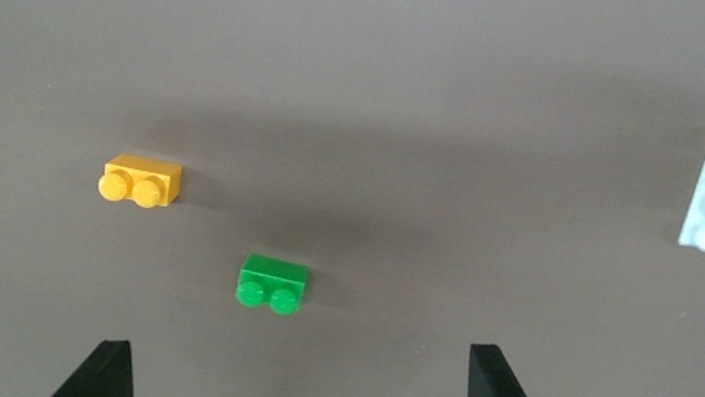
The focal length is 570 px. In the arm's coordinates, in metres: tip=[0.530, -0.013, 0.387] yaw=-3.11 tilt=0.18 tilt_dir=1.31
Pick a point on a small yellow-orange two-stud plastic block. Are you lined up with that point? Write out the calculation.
Small yellow-orange two-stud plastic block: at (149, 182)
Going straight down, the gripper lands at: (349, 100)
Gap right in the picture ~ -0.182 m
Gap up in the picture ~ -0.064 m
Picture right, in the arm's axes = (cos(yaw), sin(yaw)) = (cos(-3.11), sin(-3.11)) = (-1.000, -0.032)
Picture up, in the arm's axes = (-sin(yaw), cos(yaw)) = (0.032, -1.000)
Move = gap right * picture right + gap up * picture up = -0.182 * (-1.000, -0.032) + (-0.064) * (0.032, -1.000) = (0.180, 0.070) m
Goal = tip + move = (0.530, -0.013) + (0.180, 0.070) = (0.710, 0.057) m
Distance to move = sqrt(0.180**2 + 0.070**2) = 0.193 m
Lined up (within 0.02 m)? 0.193 >= 0.02, so no
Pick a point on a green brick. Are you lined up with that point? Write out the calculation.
Green brick: at (273, 282)
Going straight down, the gripper lands at: (349, 100)
Gap right in the picture ~ -0.073 m
Gap up in the picture ~ -0.168 m
Picture right, in the arm's axes = (cos(yaw), sin(yaw)) = (cos(-3.11), sin(-3.11)) = (-1.000, -0.032)
Picture up, in the arm's axes = (-sin(yaw), cos(yaw)) = (0.032, -1.000)
Move = gap right * picture right + gap up * picture up = -0.073 * (-1.000, -0.032) + (-0.168) * (0.032, -1.000) = (0.068, 0.170) m
Goal = tip + move = (0.530, -0.013) + (0.068, 0.170) = (0.598, 0.157) m
Distance to move = sqrt(0.068**2 + 0.170**2) = 0.183 m
Lined up (within 0.02 m)? 0.183 >= 0.02, so no
